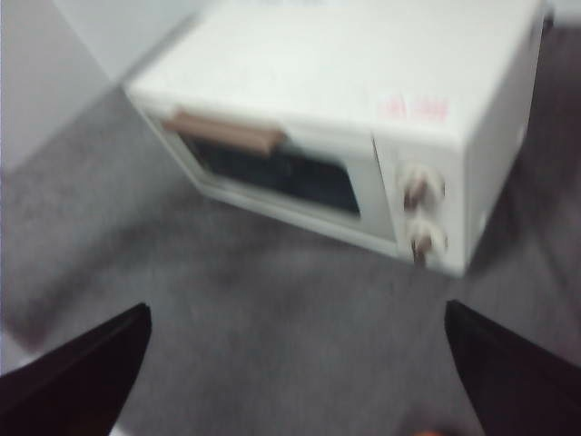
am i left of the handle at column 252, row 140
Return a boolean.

false

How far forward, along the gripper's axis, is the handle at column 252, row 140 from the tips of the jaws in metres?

Around 0.234 meters forward.

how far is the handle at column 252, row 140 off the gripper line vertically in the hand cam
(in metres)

Estimate: 0.009 meters up.

